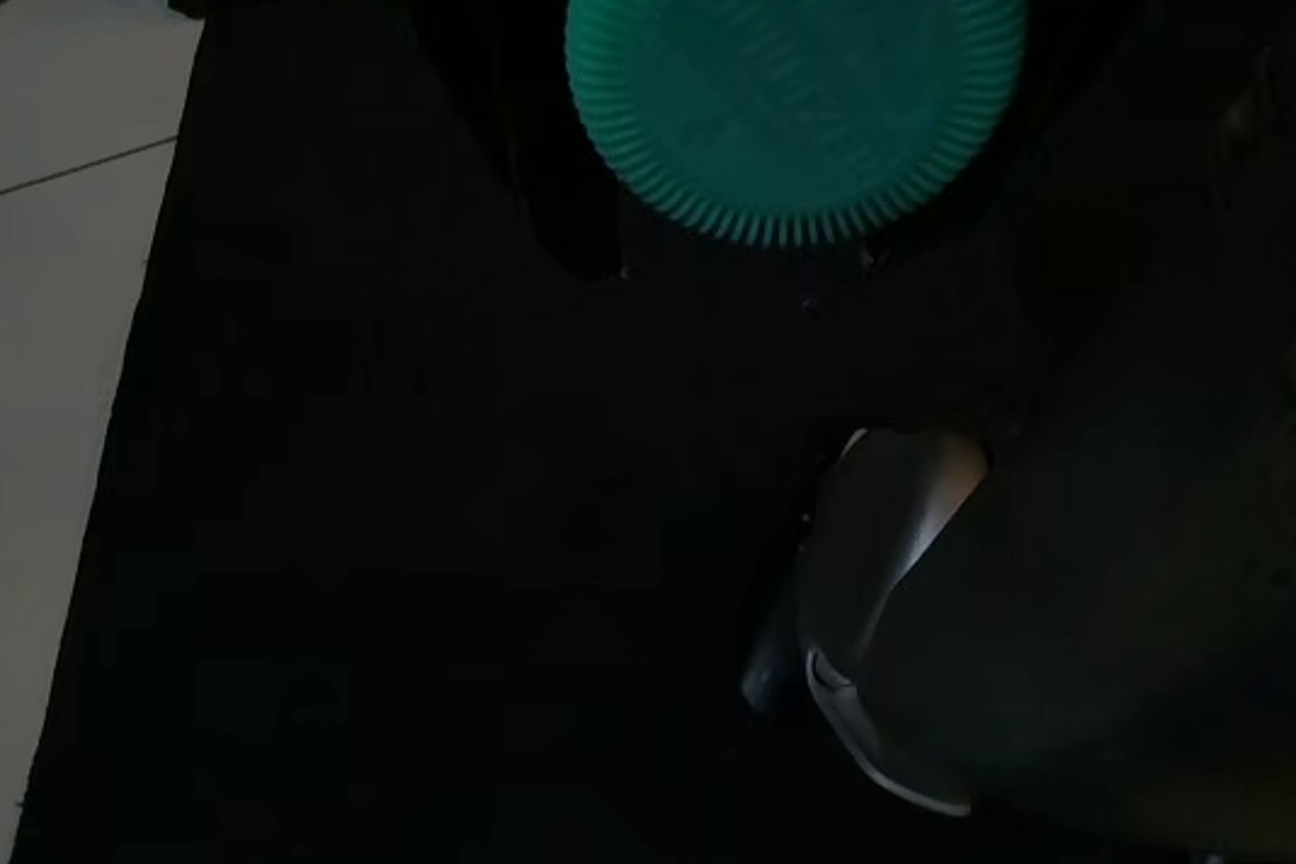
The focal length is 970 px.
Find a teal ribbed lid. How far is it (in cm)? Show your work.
Position in the image: (797, 15)
Endpoints: (571, 9), (1022, 9)
Apparent size = 1022 - 571 = 451 px
Real size ≈ 3.1 cm
Distance from the camera = focal length × real size / apparent size = 970 × 3.1 / 451 = 6.7 cm
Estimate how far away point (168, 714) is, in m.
0.56
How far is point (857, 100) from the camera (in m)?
0.07
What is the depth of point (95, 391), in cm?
63.9
